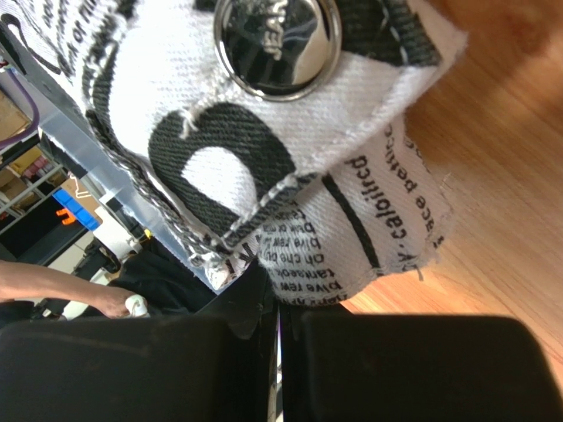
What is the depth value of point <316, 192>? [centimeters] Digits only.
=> 6.8
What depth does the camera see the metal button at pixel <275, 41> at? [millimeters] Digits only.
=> 53
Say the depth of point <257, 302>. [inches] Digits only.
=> 3.5
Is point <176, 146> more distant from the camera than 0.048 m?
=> Yes.
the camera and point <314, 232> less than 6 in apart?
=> Yes.
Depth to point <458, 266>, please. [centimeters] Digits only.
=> 12.7
